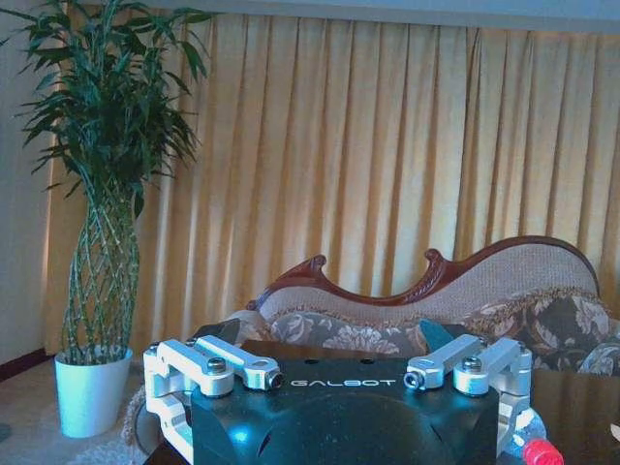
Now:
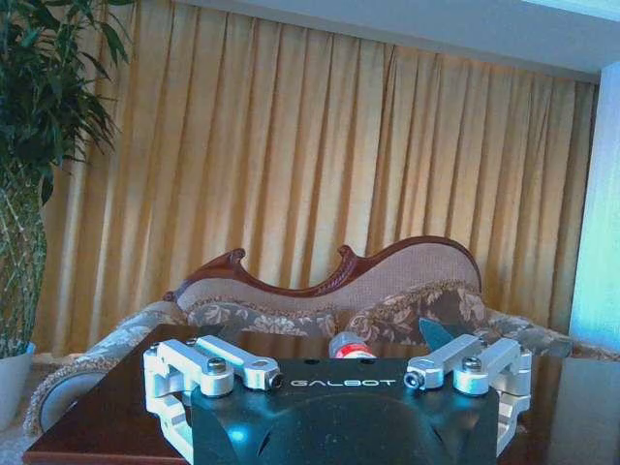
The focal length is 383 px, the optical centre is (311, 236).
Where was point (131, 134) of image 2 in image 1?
[211, 146]
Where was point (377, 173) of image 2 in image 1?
[463, 170]
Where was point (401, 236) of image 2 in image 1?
[494, 238]
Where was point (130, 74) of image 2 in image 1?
[209, 89]
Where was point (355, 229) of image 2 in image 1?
[440, 231]
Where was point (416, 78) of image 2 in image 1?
[504, 62]
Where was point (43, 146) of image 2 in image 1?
[134, 163]
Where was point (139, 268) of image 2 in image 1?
[223, 277]
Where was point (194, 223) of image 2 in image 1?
[273, 231]
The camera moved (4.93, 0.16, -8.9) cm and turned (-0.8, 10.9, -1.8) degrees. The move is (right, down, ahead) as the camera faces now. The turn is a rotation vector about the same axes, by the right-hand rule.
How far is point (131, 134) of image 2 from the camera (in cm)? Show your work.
Match in image 1: (211, 146)
Lens distortion: small
With the camera's turn undone = (211, 146) rotated by (0.8, -10.9, 1.8) degrees = (131, 129)
Parallax in y = 129 - 134 = -5 px, too small to triangulate
Estimated depth ≈ 235.7 cm
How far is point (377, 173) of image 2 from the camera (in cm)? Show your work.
Match in image 1: (463, 170)
Lens distortion: small
With the camera's turn undone = (463, 170) rotated by (0.8, -10.9, 1.8) degrees = (386, 172)
Parallax in x = 386 - 377 = 9 px, too small to triangulate
Estimated depth ≈ 260.1 cm
